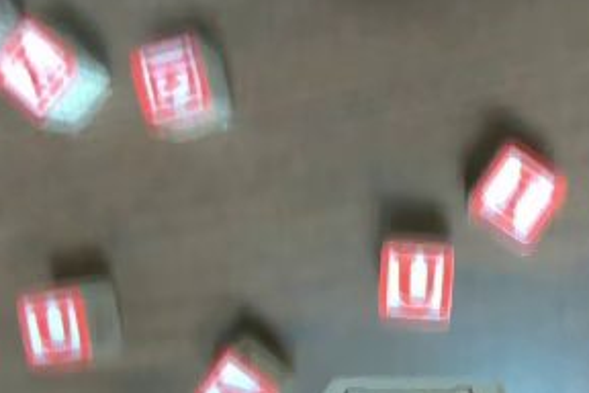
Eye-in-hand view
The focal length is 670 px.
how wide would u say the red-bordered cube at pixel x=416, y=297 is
Around 2.9 cm.
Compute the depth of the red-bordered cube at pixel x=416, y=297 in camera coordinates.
Around 27.7 cm.
